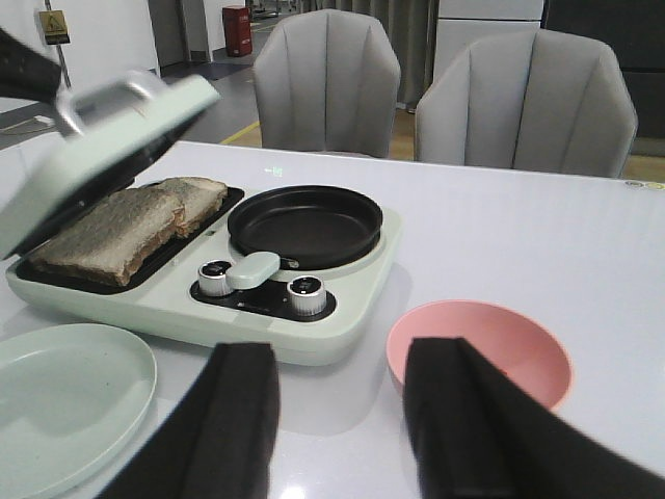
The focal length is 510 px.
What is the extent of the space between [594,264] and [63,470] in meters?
0.561

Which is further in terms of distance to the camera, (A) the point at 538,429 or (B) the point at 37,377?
(B) the point at 37,377

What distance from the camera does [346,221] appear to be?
57.7 cm

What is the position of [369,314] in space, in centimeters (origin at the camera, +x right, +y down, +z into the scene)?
(3.4, 6.6, 44.1)

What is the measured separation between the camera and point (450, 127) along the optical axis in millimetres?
1250

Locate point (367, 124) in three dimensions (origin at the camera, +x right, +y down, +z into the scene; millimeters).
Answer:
(127, -384, 1739)

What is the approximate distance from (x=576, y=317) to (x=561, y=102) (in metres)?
0.834

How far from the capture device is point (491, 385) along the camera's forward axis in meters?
0.083

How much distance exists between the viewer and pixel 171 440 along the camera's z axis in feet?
0.244

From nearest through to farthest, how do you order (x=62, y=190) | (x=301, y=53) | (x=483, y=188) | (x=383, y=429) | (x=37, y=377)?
(x=62, y=190), (x=383, y=429), (x=37, y=377), (x=483, y=188), (x=301, y=53)

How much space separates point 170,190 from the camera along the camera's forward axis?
2.005ft

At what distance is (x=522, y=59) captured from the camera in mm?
1231

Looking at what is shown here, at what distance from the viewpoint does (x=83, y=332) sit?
46.9cm

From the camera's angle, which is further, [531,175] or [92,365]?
[531,175]

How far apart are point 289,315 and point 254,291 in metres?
0.047

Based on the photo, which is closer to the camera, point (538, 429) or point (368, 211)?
point (538, 429)

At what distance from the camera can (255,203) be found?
0.576 metres

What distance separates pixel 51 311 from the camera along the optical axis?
20.79 inches

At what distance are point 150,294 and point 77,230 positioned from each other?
127 millimetres

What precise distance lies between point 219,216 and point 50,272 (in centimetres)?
18.0

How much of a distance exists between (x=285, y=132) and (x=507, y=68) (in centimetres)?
79.1

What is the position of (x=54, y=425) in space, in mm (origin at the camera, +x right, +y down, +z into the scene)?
(-210, 143, 393)

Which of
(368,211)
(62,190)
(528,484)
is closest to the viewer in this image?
(528,484)
